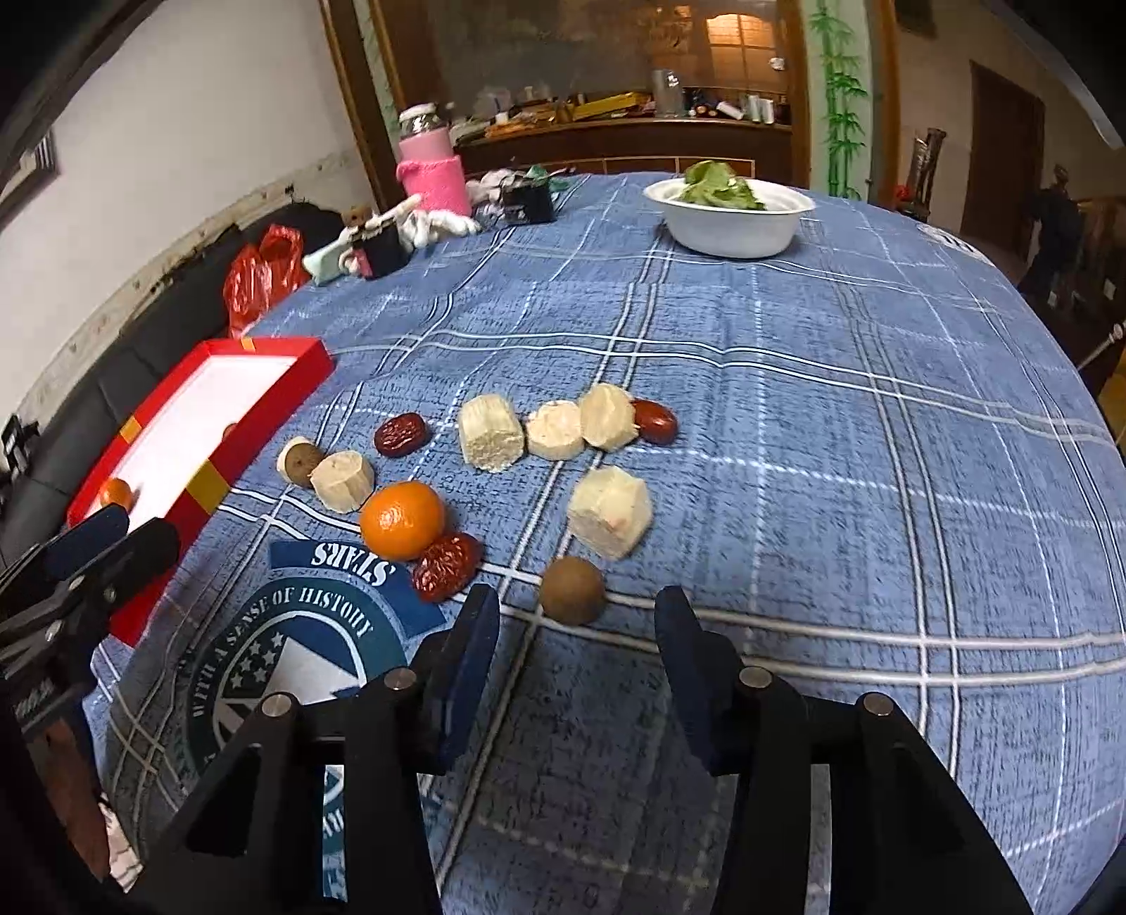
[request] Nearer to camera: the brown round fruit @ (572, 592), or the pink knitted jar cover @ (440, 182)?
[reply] the brown round fruit
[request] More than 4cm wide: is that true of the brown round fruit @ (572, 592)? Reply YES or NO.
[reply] NO
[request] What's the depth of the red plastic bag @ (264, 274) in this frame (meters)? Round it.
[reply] around 0.72m
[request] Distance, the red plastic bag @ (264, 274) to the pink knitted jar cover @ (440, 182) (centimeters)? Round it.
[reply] around 62cm
